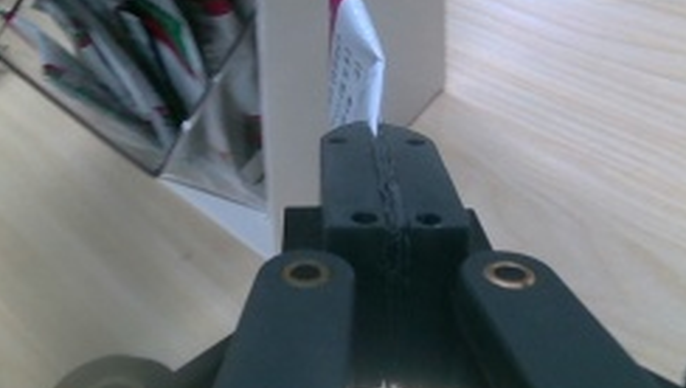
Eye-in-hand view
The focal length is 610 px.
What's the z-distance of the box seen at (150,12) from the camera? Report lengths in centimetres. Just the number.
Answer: 19.4
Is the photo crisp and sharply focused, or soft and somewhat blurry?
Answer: The photo is soft and somewhat blurry.
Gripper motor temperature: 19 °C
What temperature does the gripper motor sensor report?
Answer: 19 °C
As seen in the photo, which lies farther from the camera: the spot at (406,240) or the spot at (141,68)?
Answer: spot at (141,68)
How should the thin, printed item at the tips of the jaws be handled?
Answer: Gently, without crushing or tearing it.
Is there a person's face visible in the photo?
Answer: No, there is no face visible in the photo.
